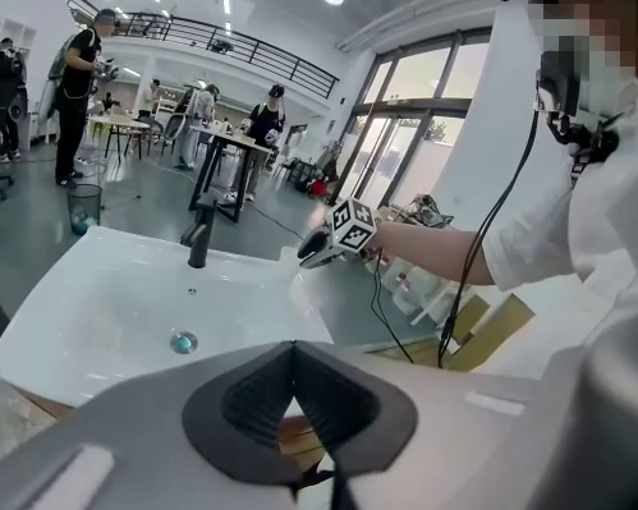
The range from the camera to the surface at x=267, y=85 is 380.2 centimetres.
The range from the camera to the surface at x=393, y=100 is 341.0 centimetres.
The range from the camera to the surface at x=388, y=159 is 354.0 centimetres.
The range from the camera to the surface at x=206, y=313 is 33.7 centimetres.
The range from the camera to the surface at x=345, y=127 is 483.2 centimetres.
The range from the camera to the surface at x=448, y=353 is 164.4 centimetres.
